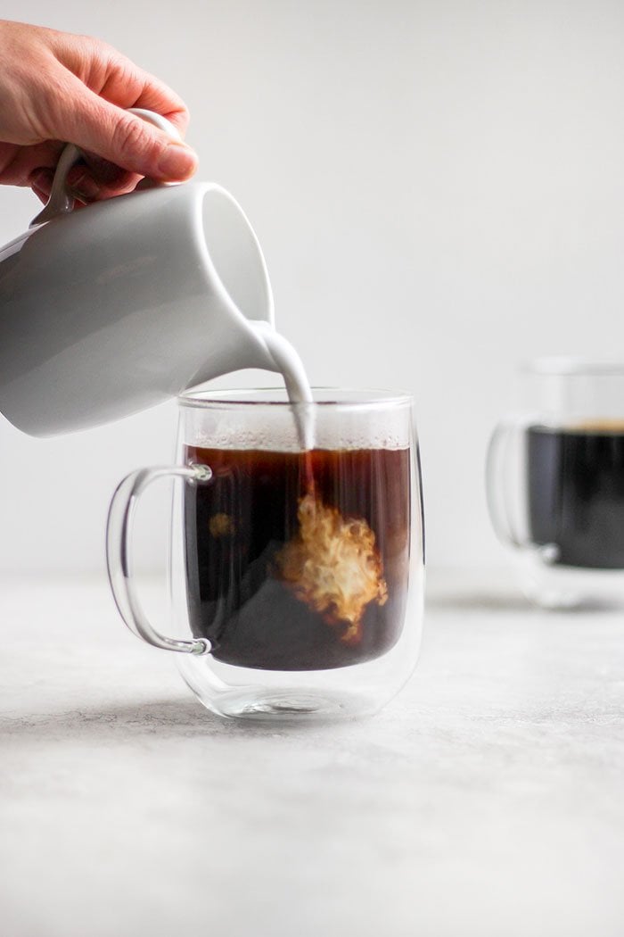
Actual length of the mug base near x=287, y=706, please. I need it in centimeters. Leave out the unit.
6.0

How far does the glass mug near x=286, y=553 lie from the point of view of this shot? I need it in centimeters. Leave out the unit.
58.1

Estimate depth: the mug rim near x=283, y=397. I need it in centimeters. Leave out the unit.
63.0

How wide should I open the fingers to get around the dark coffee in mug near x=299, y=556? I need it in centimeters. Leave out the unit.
8.1

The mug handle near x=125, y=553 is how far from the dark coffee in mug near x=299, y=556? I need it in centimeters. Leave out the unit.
5.9

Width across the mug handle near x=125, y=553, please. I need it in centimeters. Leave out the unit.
4.3

